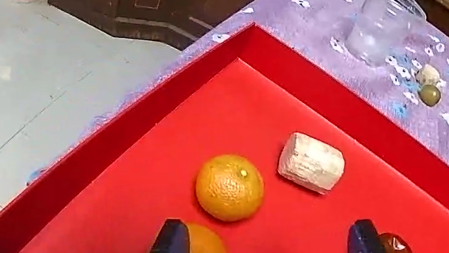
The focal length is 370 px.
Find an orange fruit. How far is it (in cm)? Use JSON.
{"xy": [228, 188], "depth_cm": 16.6}
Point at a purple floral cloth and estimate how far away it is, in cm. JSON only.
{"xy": [308, 8], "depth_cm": 43.5}
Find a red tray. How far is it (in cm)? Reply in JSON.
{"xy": [95, 212], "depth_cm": 15.1}
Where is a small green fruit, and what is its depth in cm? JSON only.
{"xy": [428, 93], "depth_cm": 40.2}
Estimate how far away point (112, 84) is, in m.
1.285
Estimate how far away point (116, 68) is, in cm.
134.7
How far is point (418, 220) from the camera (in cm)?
25.3
